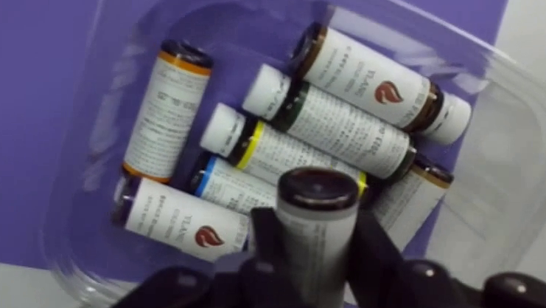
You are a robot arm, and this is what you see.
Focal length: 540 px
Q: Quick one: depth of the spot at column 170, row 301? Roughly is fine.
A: 0.11 meters.
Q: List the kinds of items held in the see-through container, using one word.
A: Bottles
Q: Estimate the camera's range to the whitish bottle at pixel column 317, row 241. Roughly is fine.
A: 0.15 meters.
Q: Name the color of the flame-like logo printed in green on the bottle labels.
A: It's red, not green.
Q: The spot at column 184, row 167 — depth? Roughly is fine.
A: 0.26 meters.
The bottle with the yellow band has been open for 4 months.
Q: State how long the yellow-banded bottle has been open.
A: 4 months
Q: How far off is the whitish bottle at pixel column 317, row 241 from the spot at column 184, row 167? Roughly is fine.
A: 0.12 meters.
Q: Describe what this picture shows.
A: A dark gripper is at a small dark-capped bottle above a clear plastic container holding several other labeled bottles, on a purple and white surface.
